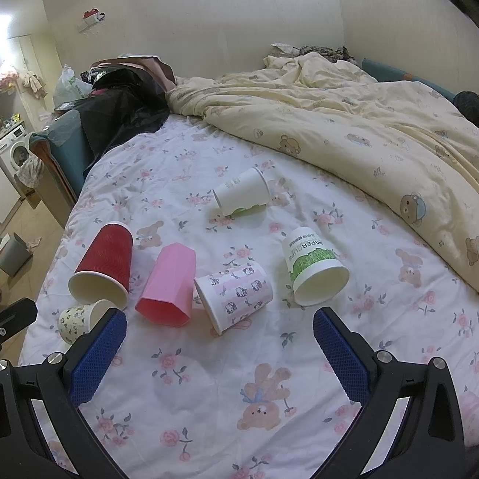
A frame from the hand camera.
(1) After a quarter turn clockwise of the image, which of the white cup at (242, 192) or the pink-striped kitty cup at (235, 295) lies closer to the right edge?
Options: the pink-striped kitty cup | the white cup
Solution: the white cup
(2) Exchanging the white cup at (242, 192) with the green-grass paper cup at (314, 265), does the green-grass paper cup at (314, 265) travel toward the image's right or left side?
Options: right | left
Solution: left
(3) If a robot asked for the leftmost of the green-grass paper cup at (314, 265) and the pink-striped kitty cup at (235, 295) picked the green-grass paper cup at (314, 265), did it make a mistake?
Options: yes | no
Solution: yes
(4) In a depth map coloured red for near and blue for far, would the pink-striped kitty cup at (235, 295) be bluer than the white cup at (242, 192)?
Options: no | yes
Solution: no
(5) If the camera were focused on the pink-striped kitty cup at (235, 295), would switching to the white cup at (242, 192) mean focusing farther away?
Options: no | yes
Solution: yes
